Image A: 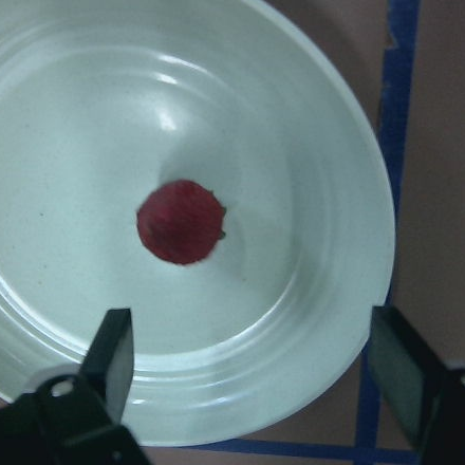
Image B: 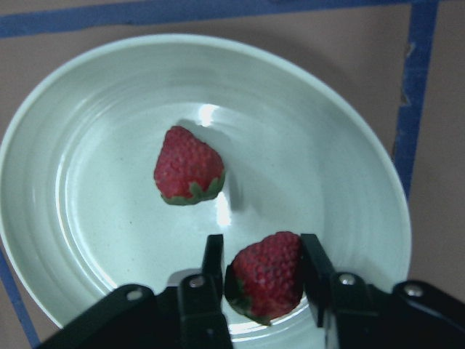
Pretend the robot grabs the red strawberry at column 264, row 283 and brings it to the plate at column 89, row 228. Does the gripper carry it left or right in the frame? left
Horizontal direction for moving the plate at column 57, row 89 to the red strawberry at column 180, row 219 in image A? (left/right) right
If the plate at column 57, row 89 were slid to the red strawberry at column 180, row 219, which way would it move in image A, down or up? down
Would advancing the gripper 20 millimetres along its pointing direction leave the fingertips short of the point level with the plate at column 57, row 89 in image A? yes
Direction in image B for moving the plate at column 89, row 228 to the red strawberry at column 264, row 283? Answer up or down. down
